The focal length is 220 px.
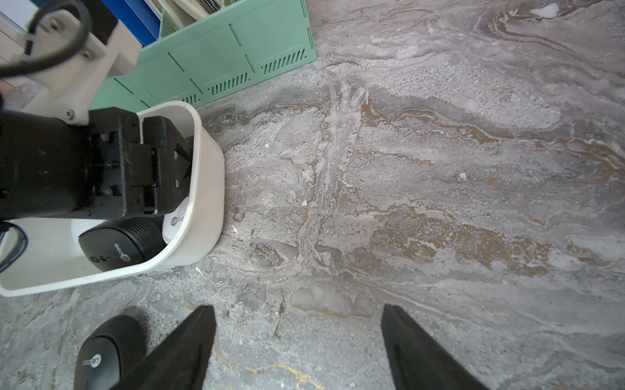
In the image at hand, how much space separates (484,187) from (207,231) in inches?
9.84

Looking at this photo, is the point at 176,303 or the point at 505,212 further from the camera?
the point at 176,303

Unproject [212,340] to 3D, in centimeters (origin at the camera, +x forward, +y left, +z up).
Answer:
(9.3, 3.7, -5.9)

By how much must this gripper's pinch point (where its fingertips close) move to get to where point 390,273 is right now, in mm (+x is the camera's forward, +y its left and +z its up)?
(88, -76, -13)

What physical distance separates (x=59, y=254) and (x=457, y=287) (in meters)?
0.423

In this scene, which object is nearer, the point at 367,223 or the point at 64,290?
the point at 367,223

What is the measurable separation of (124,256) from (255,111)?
211 millimetres

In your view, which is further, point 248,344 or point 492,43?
point 492,43

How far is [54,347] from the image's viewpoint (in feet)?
0.835

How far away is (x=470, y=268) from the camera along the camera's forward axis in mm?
169

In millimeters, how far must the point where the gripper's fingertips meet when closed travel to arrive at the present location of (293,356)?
117

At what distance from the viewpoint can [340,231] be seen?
0.207 meters

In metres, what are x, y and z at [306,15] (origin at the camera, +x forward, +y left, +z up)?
(0.243, -0.007, 0.183)

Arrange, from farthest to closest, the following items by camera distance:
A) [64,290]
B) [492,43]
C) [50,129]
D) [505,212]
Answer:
[64,290]
[492,43]
[505,212]
[50,129]

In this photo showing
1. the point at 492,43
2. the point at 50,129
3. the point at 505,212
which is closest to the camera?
the point at 50,129

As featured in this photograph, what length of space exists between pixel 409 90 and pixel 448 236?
0.148 meters

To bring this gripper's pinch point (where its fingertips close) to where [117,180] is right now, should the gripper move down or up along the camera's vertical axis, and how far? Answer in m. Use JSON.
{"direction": "up", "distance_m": 0.058}

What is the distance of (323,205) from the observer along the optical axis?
0.220 meters

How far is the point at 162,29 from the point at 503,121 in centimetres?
37.3

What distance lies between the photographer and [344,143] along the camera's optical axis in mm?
237

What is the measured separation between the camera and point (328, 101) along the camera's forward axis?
0.859 ft

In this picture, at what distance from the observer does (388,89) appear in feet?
0.801

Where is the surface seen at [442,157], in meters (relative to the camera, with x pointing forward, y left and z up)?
(0.203, -0.133, 0.031)

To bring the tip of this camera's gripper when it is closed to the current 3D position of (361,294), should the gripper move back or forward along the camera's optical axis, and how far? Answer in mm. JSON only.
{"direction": "forward", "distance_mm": 89}

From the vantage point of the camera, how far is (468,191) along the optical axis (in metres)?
0.187

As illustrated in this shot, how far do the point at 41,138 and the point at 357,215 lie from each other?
218mm

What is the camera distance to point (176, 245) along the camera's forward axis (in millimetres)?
176
